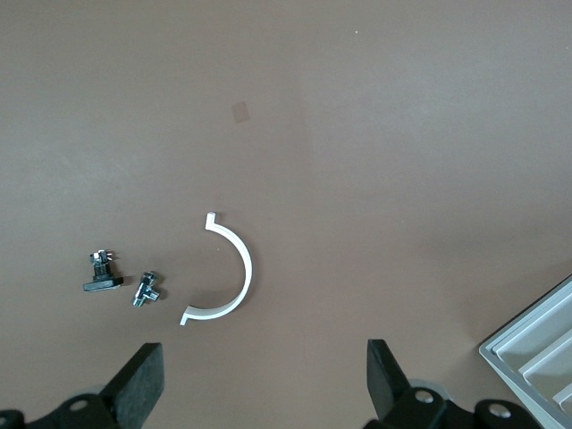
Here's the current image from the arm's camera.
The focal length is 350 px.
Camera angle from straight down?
8 deg
